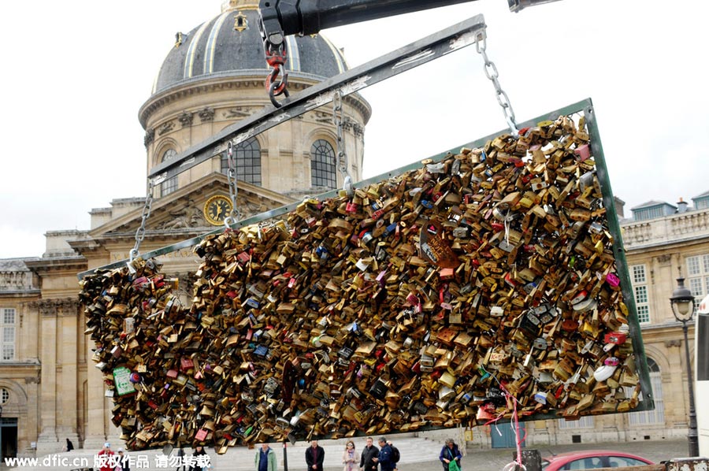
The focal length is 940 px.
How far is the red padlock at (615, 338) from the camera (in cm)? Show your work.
Edge pixels: (604, 336), (626, 339)
Physical size: about 9.4 cm
Size in pixels = sqrt((626 - 604)^2 + (339 - 336)^2) = 22 px
Distance = focal length * physical size / size in pixels = 940 * 9.4 / 22 = 401.6 cm
